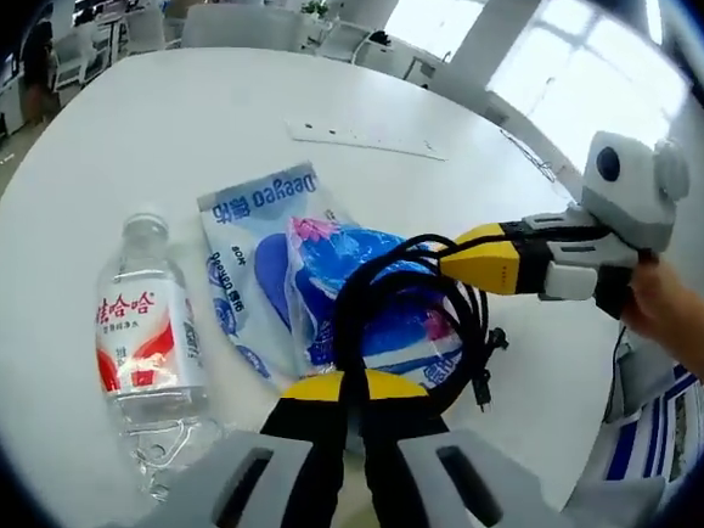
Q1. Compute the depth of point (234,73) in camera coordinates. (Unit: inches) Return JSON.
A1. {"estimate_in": 14.4}

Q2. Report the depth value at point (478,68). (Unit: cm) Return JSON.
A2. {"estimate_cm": 196.0}

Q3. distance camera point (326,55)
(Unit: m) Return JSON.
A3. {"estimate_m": 1.694}

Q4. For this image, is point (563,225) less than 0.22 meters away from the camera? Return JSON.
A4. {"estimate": true}

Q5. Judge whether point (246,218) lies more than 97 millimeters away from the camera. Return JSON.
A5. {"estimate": true}

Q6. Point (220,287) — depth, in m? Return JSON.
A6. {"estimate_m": 0.147}

